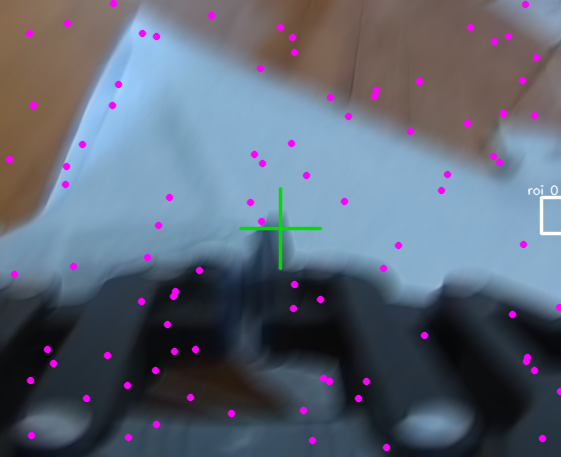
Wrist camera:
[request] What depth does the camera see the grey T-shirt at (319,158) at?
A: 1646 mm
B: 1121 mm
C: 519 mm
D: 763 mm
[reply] C: 519 mm
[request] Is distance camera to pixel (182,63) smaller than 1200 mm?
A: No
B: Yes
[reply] B: Yes
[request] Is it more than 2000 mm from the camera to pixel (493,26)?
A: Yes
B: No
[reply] B: No
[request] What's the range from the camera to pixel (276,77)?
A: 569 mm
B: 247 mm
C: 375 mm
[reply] A: 569 mm
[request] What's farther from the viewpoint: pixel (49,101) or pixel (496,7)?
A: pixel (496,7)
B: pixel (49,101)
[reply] A: pixel (496,7)
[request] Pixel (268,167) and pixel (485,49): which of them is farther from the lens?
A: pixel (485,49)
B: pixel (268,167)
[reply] A: pixel (485,49)
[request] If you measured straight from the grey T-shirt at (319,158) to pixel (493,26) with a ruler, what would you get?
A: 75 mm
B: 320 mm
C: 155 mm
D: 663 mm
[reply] D: 663 mm
